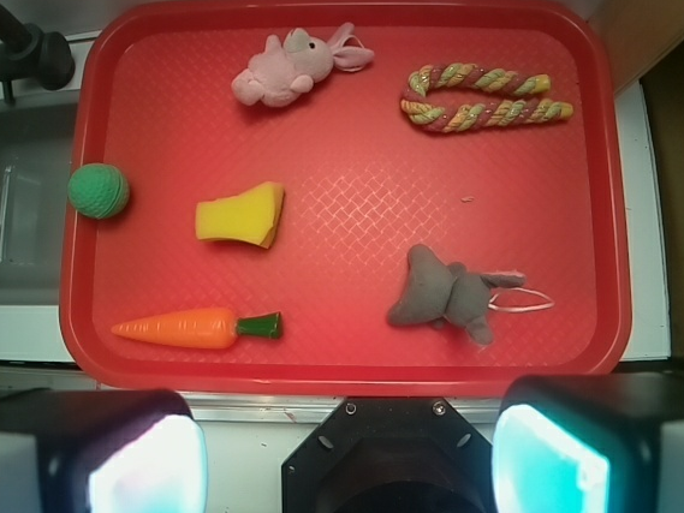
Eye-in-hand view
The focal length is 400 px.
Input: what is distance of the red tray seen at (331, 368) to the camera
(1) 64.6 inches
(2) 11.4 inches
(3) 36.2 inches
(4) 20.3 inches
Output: 2
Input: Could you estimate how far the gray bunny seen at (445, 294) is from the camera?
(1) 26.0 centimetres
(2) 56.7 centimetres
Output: 1
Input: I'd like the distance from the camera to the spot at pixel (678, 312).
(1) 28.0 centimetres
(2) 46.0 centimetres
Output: 1
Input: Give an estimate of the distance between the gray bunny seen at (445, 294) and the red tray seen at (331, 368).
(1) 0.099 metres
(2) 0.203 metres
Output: 1
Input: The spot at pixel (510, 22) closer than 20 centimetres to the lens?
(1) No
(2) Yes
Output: 1
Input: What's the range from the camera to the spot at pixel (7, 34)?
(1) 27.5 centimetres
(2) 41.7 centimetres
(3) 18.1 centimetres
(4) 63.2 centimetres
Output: 1
